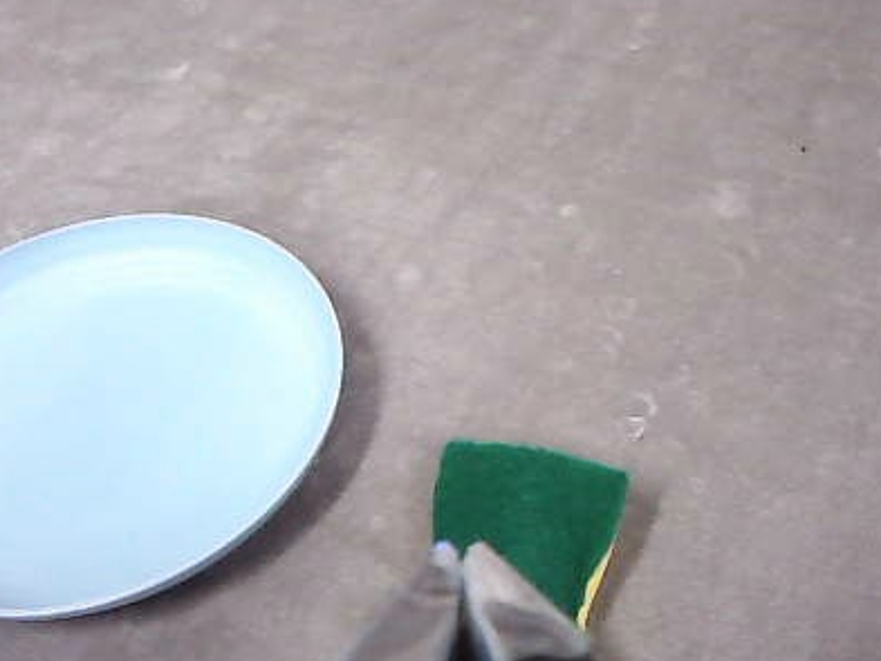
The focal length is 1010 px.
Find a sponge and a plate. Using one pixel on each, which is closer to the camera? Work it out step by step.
Sponge: at (548, 509), depth ≈ 34.5 cm
Plate: at (70, 431), depth ≈ 41.7 cm
Compare the depths: 34.5 < 41.7
Closer to the camera: sponge
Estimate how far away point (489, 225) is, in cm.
48.7
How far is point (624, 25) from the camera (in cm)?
58.5
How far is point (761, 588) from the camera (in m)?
0.36
